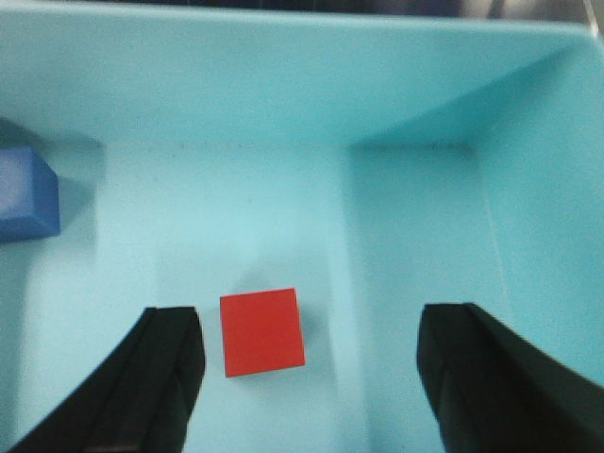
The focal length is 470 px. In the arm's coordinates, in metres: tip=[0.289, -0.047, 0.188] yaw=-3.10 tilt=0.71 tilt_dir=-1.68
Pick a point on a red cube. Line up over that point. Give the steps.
Red cube: pixel (262, 330)
Spot straight below the gripper: (271, 345)
Offset right in the image ~ -0.004 m
Offset up in the image ~ 0.006 m
Image right, in the arm's axes = (cos(yaw), sin(yaw)) = (cos(-3.10), sin(-3.10)) = (-0.999, -0.042)
Image up, in the arm's axes = (-sin(yaw), cos(yaw)) = (0.042, -0.999)
Move = offset right * image right + offset up * image up = -0.004 * (-0.999, -0.042) + 0.006 * (0.042, -0.999) = (0.004, -0.006) m
Goal = tip + move = (0.289, -0.047) + (0.004, -0.006) = (0.293, -0.053) m
Distance to move = sqrt(0.004**2 + (-0.006)**2) = 0.007 m
Lined up before moving (within 0.02 m)? 0.007 < 0.02, so yes
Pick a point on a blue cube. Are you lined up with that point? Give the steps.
Blue cube: pixel (24, 193)
Spot straight below the gripper: (271, 345)
Offset right in the image ~ -0.116 m
Offset up in the image ~ 0.066 m
Image right, in the arm's axes = (cos(yaw), sin(yaw)) = (cos(-3.10), sin(-3.10)) = (-0.999, -0.042)
Image up, in the arm's axes = (-sin(yaw), cos(yaw)) = (0.042, -0.999)
Move = offset right * image right + offset up * image up = -0.116 * (-0.999, -0.042) + 0.066 * (0.042, -0.999) = (0.119, -0.061) m
Goal = tip + move = (0.289, -0.047) + (0.119, -0.061) = (0.408, -0.108) m
Distance to move = sqrt(0.119**2 + (-0.061)**2) = 0.134 m
Lined up (within 0.02 m)? 0.134 >= 0.02, so no
